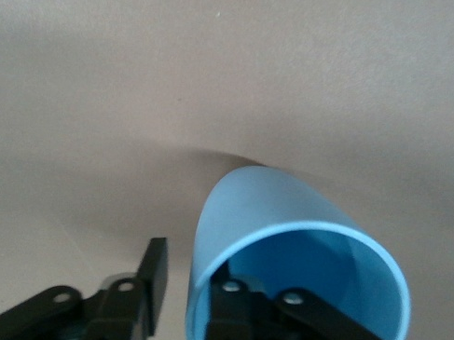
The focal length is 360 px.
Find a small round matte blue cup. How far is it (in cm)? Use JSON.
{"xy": [286, 250], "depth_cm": 21.1}
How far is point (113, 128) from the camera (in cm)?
20.6
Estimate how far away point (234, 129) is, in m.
0.208
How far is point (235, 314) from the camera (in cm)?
10.5
